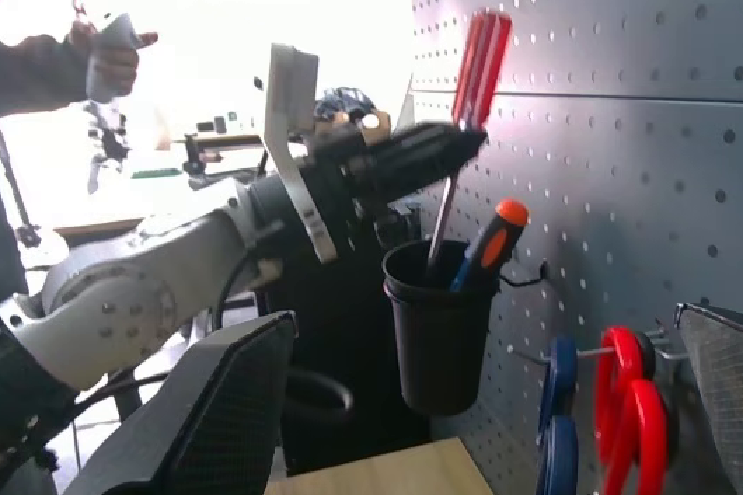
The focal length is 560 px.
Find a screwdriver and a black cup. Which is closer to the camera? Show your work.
Screwdriver: pixel (492, 246), depth ~ 35.8 cm
Black cup: pixel (449, 379), depth ~ 39.5 cm
Depths: 35.8 < 39.5
Closer to the camera: screwdriver
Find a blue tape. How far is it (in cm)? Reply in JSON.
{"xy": [561, 448], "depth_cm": 25.6}
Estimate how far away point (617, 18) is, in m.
0.274
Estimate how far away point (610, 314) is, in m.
0.314
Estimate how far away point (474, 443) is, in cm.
59.3
